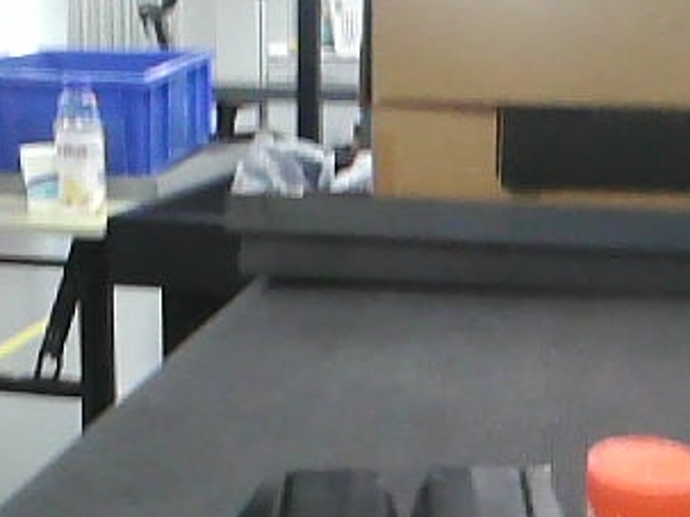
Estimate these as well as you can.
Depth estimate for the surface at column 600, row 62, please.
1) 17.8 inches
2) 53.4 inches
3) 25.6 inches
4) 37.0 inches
4
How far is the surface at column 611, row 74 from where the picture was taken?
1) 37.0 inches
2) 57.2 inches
1
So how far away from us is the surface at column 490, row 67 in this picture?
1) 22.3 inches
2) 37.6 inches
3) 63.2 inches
2
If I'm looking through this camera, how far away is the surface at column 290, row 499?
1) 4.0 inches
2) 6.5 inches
1
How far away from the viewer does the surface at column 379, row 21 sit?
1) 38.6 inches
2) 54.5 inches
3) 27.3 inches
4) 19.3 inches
1
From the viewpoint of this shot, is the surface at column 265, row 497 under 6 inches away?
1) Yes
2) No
1
